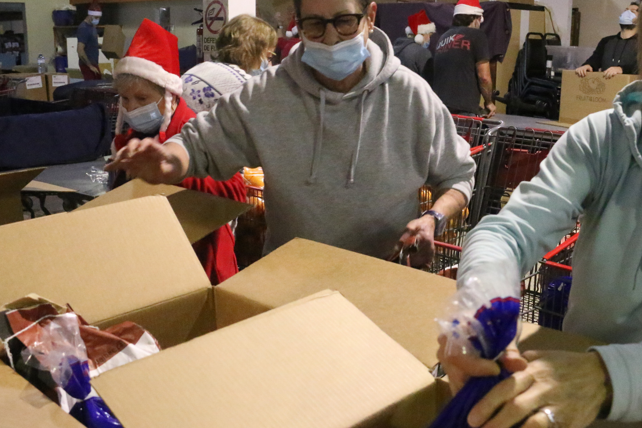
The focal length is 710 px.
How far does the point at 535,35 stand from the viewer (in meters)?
9.85

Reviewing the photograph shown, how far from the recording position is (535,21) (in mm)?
10188

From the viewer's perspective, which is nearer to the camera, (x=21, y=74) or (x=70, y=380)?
(x=70, y=380)

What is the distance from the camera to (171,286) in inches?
58.9

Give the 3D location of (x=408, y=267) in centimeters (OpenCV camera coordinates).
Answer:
(18, 11, 145)

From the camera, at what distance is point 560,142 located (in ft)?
4.07

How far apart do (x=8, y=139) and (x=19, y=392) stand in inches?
267

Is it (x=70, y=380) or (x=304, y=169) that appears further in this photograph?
(x=304, y=169)

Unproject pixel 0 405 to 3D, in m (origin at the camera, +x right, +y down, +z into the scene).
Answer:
(-0.46, 0.28, 1.05)

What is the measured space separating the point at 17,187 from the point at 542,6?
9134 millimetres

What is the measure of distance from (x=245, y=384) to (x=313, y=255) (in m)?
0.61

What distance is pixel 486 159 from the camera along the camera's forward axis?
3.16 meters

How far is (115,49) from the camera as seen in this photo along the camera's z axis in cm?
1450

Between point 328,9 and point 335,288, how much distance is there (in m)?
0.92

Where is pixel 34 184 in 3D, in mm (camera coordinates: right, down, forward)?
(-1225, -124, 3152)

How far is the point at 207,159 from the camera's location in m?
2.07

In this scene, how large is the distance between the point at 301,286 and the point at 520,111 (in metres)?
8.17

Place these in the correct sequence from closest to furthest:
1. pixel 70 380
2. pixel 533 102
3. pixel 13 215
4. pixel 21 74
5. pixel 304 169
pixel 70 380, pixel 304 169, pixel 13 215, pixel 533 102, pixel 21 74

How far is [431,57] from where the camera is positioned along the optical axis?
23.3ft

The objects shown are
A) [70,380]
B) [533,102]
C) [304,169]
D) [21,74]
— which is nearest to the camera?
[70,380]

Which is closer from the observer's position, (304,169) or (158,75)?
(304,169)

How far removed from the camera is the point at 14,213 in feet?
8.27

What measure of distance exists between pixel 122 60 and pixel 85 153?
18.8 feet
